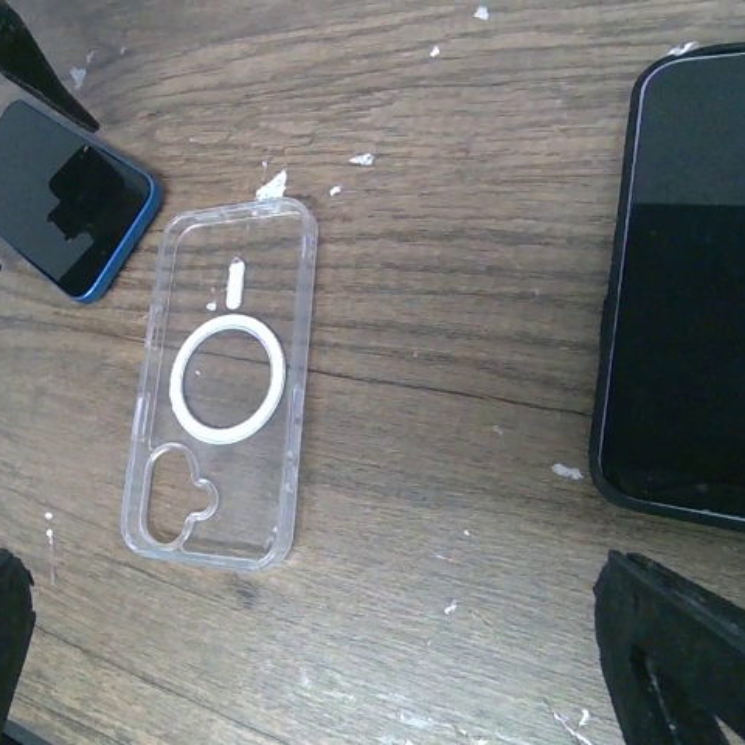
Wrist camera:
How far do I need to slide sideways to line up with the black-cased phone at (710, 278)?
The lateral offset of the black-cased phone at (710, 278) from the gripper fingertips is 12.0 cm to the right.
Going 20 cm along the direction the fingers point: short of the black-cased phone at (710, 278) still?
no
